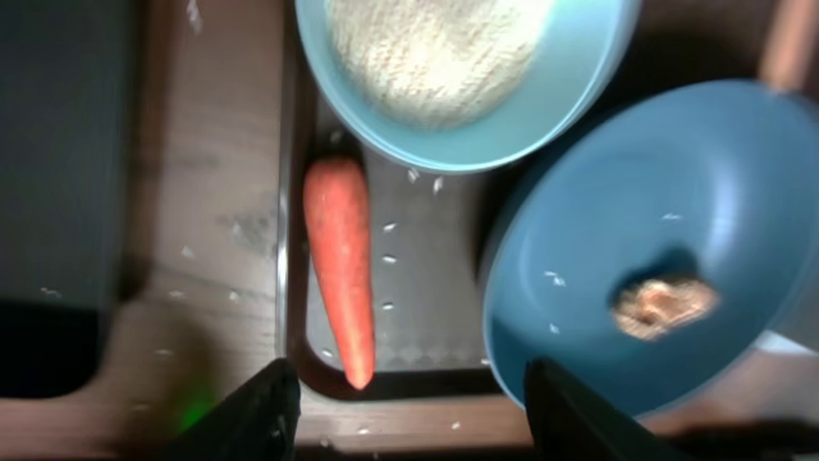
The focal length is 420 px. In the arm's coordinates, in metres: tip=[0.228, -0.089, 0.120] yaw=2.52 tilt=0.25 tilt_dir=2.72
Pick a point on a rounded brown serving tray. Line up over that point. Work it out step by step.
Rounded brown serving tray: at (435, 339)
Going straight down, the gripper lands at: (357, 221)
Offset right in the picture: about 0.046 m
Offset up in the picture: about -0.092 m
Picture right, in the arm's axes = (cos(yaw), sin(yaw)) = (cos(2.52), sin(2.52)) = (-0.813, 0.582)
Picture up, in the arm's axes = (-sin(yaw), cos(yaw)) = (-0.582, -0.813)
Move = offset right * picture right + offset up * picture up = 0.046 * (-0.813, 0.582) + (-0.092) * (-0.582, -0.813) = (0.016, 0.102) m
New position = tip + move = (0.228, -0.089) + (0.016, 0.102) = (0.244, 0.013) m
Length of the move = sqrt(0.016^2 + 0.102^2) = 0.103 m
Lined up already (within 0.02 m)? 0.103 >= 0.02, so no
